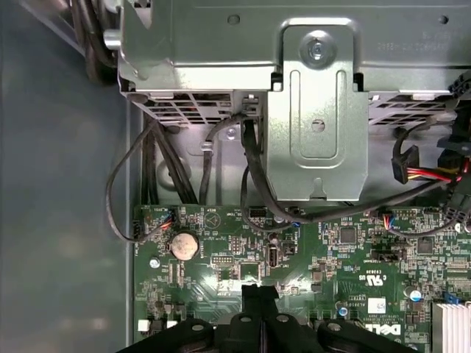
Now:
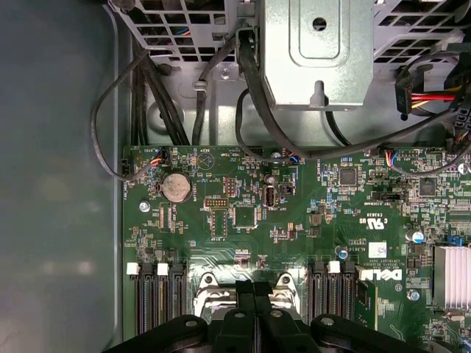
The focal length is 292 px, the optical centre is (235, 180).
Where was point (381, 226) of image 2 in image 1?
[380, 283]
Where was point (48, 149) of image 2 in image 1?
[69, 238]
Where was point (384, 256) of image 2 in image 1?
[383, 311]
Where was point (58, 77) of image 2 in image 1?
[77, 168]
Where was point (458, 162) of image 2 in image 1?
[455, 222]
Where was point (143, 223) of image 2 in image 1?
[153, 278]
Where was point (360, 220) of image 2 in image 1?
[360, 277]
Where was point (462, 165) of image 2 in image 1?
[459, 224]
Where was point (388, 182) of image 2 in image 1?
[387, 240]
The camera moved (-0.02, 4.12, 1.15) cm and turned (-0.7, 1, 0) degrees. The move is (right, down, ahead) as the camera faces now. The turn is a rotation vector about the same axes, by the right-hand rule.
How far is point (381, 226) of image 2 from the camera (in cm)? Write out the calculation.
In image 1: (380, 283)
Lens distortion: small
Corrected for the turn = (380, 283) rotated by (0.7, -1, 0) degrees = (373, 278)
Shift in y = 278 - 226 = 52 px
Pixels from centre = 278 - 180 = 98 px
Depth = (focal length * move down - pixels from centre * move ahead) / shift = (292 * 4.12 - 98 * 1.15) / 52 = (1203.04 - 112.7) / 52 = 1090.34 / 52 = 21.0 cm
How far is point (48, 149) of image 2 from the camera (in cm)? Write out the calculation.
In image 1: (69, 238)
Lens distortion: small
Corrected for the turn = (69, 238) rotated by (0.7, -1, 0) degrees = (63, 235)
Shift in y = 235 - 149 = 86 px
Pixels from centre = 235 - 180 = 55 px
Depth = (focal length * move down - pixels from centre * move ahead) / shift = (292 * 4.12 - 55 * 1.15) / 86 = (1203.04 - 63.25) / 86 = 1139.79 / 86 = 13.3 cm
